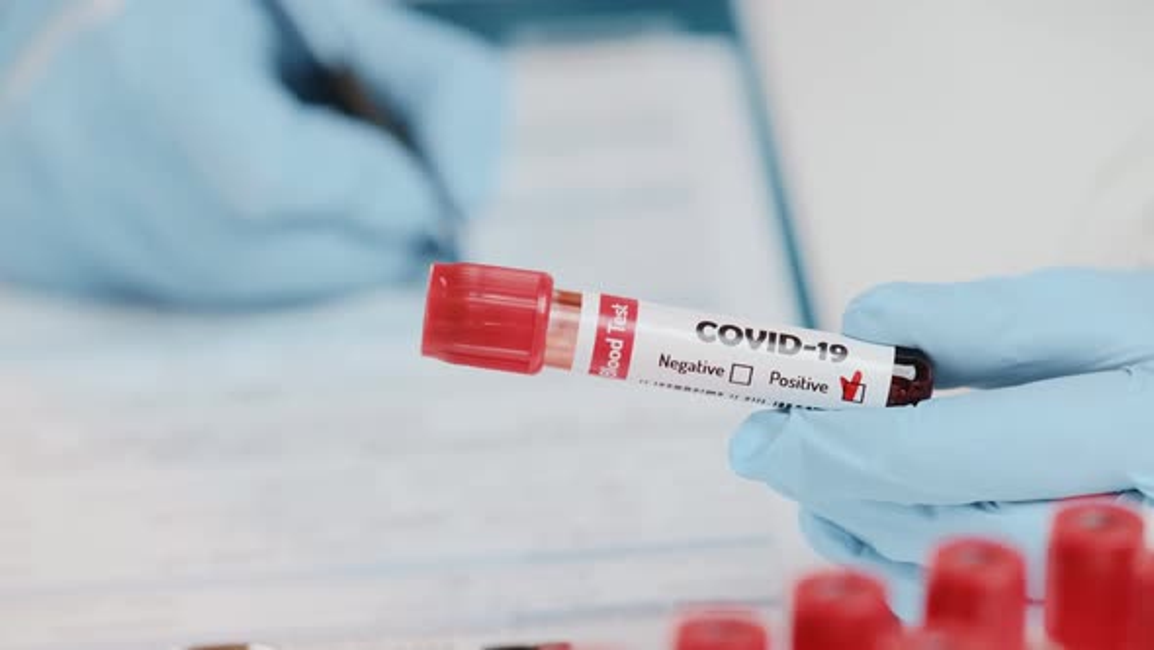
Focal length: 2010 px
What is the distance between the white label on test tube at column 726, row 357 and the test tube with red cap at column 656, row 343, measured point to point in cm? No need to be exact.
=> 1 cm
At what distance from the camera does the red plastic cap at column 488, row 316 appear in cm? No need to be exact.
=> 32 cm
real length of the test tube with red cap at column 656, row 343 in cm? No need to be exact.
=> 8 cm
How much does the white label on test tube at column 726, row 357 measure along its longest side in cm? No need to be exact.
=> 5 cm
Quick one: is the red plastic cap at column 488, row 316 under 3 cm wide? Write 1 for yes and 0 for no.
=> 1
